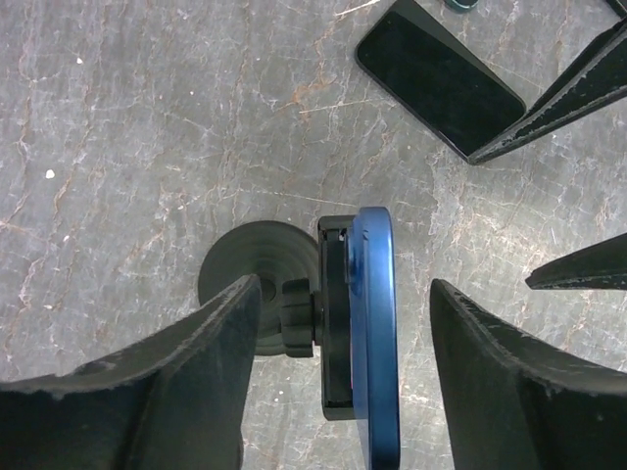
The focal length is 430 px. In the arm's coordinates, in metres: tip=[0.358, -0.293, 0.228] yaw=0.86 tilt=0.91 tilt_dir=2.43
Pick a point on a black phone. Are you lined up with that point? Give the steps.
Black phone: pixel (412, 56)
Going straight down, the gripper lands at: (345, 287)
Error right in the image ~ 0.056 m
Error up in the image ~ 0.177 m
Image right, in the arm's axes = (cos(yaw), sin(yaw)) = (cos(0.86), sin(0.86)) = (0.652, 0.758)
Image up, in the arm's axes = (-sin(yaw), cos(yaw)) = (-0.758, 0.652)
Move = error right * image right + error up * image up = 0.056 * (0.652, 0.758) + 0.177 * (-0.758, 0.652) = (-0.098, 0.158) m
Goal = tip + move = (0.358, -0.293) + (-0.098, 0.158) = (0.260, -0.135) m
Distance to move = sqrt((-0.098)**2 + 0.158**2) = 0.186 m
Lined up (within 0.02 m)? 0.186 >= 0.02, so no
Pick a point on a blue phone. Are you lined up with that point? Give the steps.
Blue phone: pixel (369, 239)
Going straight down, the gripper lands at: (345, 287)
Error right in the image ~ 0.005 m
Error up in the image ~ 0.017 m
Image right, in the arm's axes = (cos(yaw), sin(yaw)) = (cos(0.86), sin(0.86)) = (0.652, 0.758)
Image up, in the arm's axes = (-sin(yaw), cos(yaw)) = (-0.758, 0.652)
Move = error right * image right + error up * image up = 0.005 * (0.652, 0.758) + 0.017 * (-0.758, 0.652) = (-0.010, 0.015) m
Goal = tip + move = (0.358, -0.293) + (-0.010, 0.015) = (0.348, -0.278) m
Distance to move = sqrt((-0.010)**2 + 0.015**2) = 0.018 m
Lined up (within 0.02 m)? 0.018 < 0.02, so yes
